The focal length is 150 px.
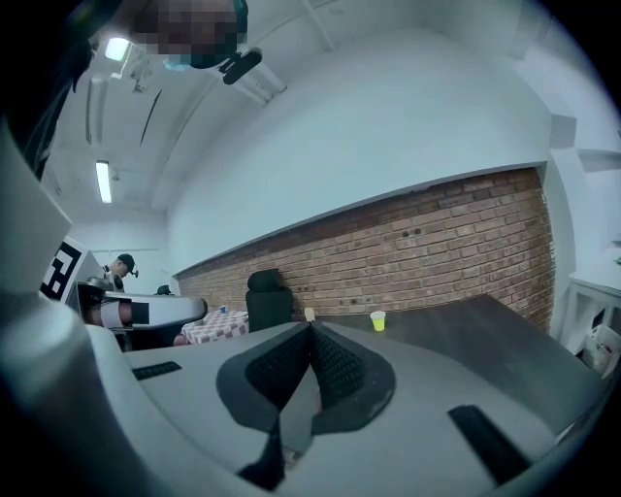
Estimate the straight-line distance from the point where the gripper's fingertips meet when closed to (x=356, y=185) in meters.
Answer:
0.751

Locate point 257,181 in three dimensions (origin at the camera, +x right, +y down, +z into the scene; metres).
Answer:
(-0.416, -0.523, 1.044)

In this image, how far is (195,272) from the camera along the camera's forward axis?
1.979m

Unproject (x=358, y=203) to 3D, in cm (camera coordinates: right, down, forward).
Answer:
(25.0, -24.0, 74.1)

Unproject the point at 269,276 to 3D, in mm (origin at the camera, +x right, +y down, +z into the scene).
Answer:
(-300, 197, 1016)

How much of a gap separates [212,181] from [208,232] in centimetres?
59.5

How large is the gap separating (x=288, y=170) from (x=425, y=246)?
0.943m

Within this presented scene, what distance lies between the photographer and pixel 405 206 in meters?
0.711

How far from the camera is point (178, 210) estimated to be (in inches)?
81.74

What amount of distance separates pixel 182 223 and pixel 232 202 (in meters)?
1.533

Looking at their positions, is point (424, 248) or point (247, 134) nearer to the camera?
point (424, 248)

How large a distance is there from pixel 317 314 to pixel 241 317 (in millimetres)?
715

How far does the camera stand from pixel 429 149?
525 millimetres

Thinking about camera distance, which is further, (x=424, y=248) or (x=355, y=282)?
(x=355, y=282)

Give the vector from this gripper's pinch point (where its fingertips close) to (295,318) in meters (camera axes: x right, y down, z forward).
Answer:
(-0.116, 0.489, 0.961)

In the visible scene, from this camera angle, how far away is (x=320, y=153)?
0.797 metres

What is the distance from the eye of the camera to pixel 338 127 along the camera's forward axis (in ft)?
2.419

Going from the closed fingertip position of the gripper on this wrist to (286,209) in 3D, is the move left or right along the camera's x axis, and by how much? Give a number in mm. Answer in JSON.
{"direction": "left", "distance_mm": 151}

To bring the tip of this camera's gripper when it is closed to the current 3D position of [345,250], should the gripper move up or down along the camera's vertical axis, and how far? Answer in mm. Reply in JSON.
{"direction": "up", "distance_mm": 39}

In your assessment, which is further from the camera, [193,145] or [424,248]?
[193,145]

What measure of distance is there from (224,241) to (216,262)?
0.510 meters

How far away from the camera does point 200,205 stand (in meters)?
1.554

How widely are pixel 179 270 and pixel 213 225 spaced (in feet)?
5.258

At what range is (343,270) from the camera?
2.912ft

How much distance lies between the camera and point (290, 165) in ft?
2.950

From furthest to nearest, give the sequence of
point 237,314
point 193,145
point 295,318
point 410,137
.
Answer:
point 193,145, point 237,314, point 295,318, point 410,137

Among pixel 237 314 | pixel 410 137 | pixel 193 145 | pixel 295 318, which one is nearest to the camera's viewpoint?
pixel 410 137
